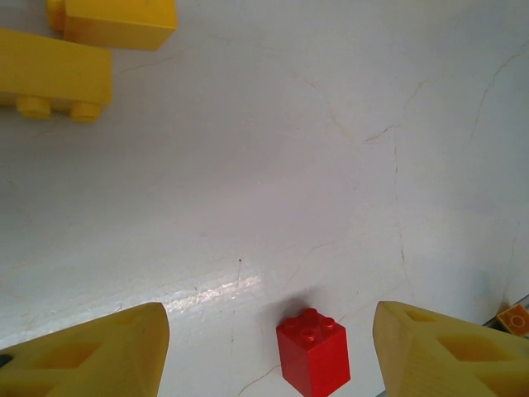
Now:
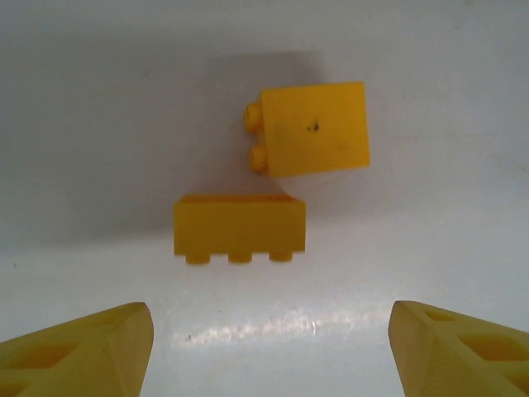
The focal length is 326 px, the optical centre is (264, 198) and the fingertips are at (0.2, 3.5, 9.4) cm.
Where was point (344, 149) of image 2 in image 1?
[150, 4]
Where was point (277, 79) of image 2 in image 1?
out of view
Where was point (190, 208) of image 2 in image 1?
out of view
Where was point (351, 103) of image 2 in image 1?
out of view
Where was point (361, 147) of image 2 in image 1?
[167, 6]
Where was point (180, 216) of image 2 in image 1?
out of view
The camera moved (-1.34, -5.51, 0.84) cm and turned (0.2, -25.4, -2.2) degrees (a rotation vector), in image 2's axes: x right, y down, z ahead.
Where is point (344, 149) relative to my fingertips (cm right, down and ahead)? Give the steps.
In image 1: (150, 4)
Lens distortion: small
With the camera's turn undone = (150, 4) rotated by (-0.2, 25.4, 2.2) degrees = (306, 13)
Shift in y = 13 - 149 = -136 px
Pixels from centre = 13 - 198 = -185 px
Depth = (focal length · move down - pixels from centre · move ahead) / shift = (326 · (-5.51) - (-185) · 0.84) / (-136) = (-1796.26 - (-155.4)) / (-136) = -1640.86 / (-136) = 12.1 cm
Right of the camera = (x - centre x) · depth / focal length = (344 - 264) · 12.1 / 326 = 3.0 cm
Down from the camera = (y - centre y) · depth / focal length = (149 - 198) · 12.1 / 326 = -1.8 cm
From the fingertips = (right, down, depth) - fingertips = (3.0, -1.8, 12.1) - (0.2, 3.5, 9.4) = (2.8, -5.3, 2.7) cm
Between the fingers? no
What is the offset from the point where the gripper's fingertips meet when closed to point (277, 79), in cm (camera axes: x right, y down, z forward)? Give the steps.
In image 1: out of view, so can't triangulate
Depth by eye ≈ 14.4 cm
Right of the camera = (x - centre x) · depth / focal length = (277 - 264) · 14.4 / 326 = 0.6 cm
Down from the camera = (y - centre y) · depth / focal length = (79 - 198) · 14.4 / 326 = -5.3 cm
From the fingertips = (right, down, depth) - fingertips = (0.6, -5.3, 14.4) - (0.2, 3.5, 9.4) = (0.4, -8.8, 5.0) cm
Between the fingers? no
